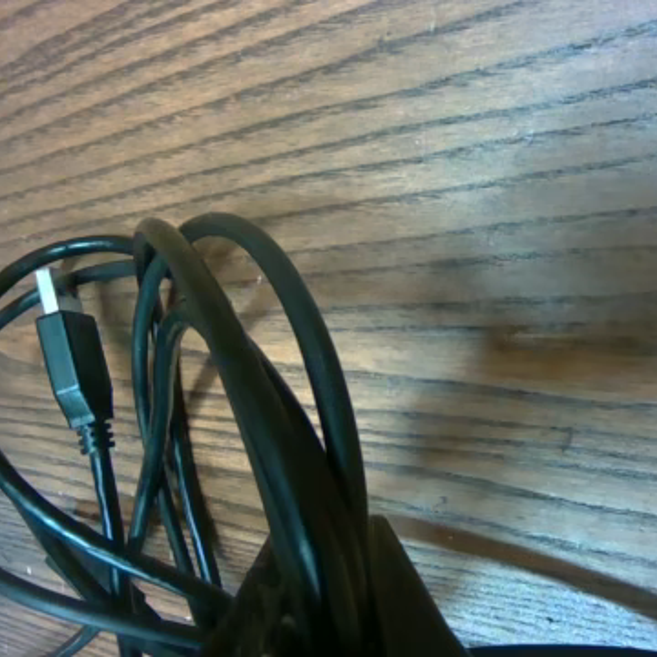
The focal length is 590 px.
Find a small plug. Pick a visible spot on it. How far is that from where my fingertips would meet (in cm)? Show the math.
Where the fingertips would meet: at (351, 542), depth ≈ 9.5 cm
Small plug: at (68, 327), depth ≈ 14.7 cm
Forward = object depth - fingertip depth = 14.7 - 9.5 = 5.2 cm
Right of the fingertips ≈ -7.1 cm
Down from the fingertips ≈ -3.4 cm
Total distance = √(forward² + right² + down²) = √(5.2² + (-7.1)² + (-3.4)²) = 9.4 cm
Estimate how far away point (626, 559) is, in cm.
12.2
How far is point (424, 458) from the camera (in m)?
0.137
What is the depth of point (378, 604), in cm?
6.4
